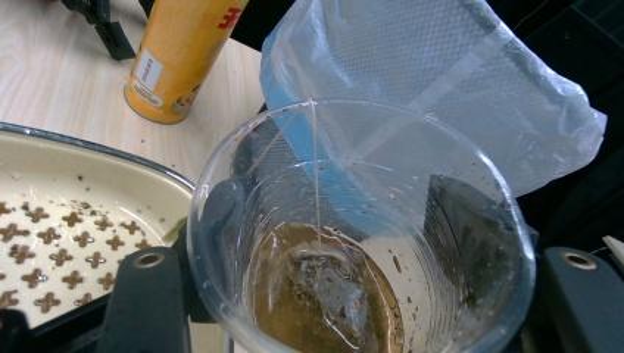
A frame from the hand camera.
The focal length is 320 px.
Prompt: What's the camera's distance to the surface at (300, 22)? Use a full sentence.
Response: The camera's distance to the surface at (300, 22) comes out to 24.6 centimeters.

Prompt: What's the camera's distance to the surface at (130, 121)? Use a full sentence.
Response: The camera's distance to the surface at (130, 121) comes out to 32.2 centimeters.

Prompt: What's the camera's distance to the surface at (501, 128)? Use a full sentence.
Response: The camera's distance to the surface at (501, 128) comes out to 18.7 centimeters.

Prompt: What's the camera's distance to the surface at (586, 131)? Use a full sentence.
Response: The camera's distance to the surface at (586, 131) comes out to 18.7 centimeters.

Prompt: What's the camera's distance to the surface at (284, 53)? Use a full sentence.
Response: The camera's distance to the surface at (284, 53) comes out to 25.5 centimeters.

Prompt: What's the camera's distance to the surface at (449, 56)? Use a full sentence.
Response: The camera's distance to the surface at (449, 56) comes out to 17.8 centimeters.

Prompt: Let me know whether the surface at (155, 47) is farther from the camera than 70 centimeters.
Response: No

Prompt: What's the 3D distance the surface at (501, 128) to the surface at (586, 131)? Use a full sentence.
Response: The Euclidean distance from the surface at (501, 128) to the surface at (586, 131) measures 5.1 centimeters.

